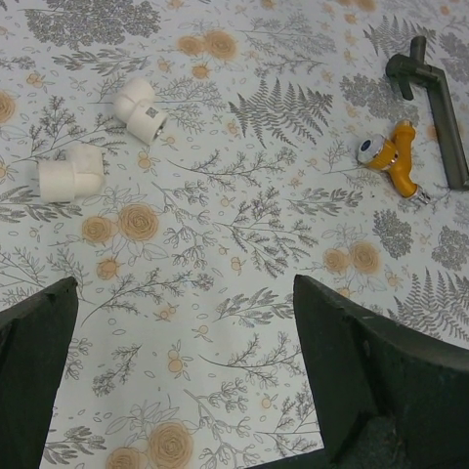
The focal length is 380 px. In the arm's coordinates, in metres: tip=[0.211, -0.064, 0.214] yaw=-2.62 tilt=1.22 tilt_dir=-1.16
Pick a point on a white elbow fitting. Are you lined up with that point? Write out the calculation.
White elbow fitting: pixel (135, 107)
Where the gripper would land if lowered straight down: (123, 334)
Gap right in the picture ~ -0.003 m
Gap up in the picture ~ 0.213 m
Picture right, in the arm's axes = (cos(yaw), sin(yaw)) = (cos(-2.62), sin(-2.62)) = (-0.867, -0.498)
Picture up, in the arm's axes = (-sin(yaw), cos(yaw)) = (0.498, -0.867)
Move = gap right * picture right + gap up * picture up = -0.003 * (-0.867, -0.498) + 0.213 * (0.498, -0.867) = (0.109, -0.183) m
Target = tip + move = (0.211, -0.064) + (0.109, -0.183) = (0.320, -0.247) m
Length of the move = sqrt(0.109**2 + (-0.183)**2) = 0.213 m
Lined up (within 0.02 m)? 0.213 >= 0.02, so no
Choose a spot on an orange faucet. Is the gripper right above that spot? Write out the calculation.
Orange faucet: pixel (380, 153)
Where the gripper would land if lowered straight down: (123, 334)
Gap right in the picture ~ 0.288 m
Gap up in the picture ~ 0.208 m
Picture right, in the arm's axes = (cos(yaw), sin(yaw)) = (cos(-2.62), sin(-2.62)) = (-0.867, -0.498)
Picture up, in the arm's axes = (-sin(yaw), cos(yaw)) = (0.498, -0.867)
Move = gap right * picture right + gap up * picture up = 0.288 * (-0.867, -0.498) + 0.208 * (0.498, -0.867) = (-0.146, -0.324) m
Target = tip + move = (0.211, -0.064) + (-0.146, -0.324) = (0.065, -0.388) m
Length of the move = sqrt((-0.146)**2 + (-0.324)**2) = 0.355 m
Lined up (within 0.02 m)? 0.355 >= 0.02, so no
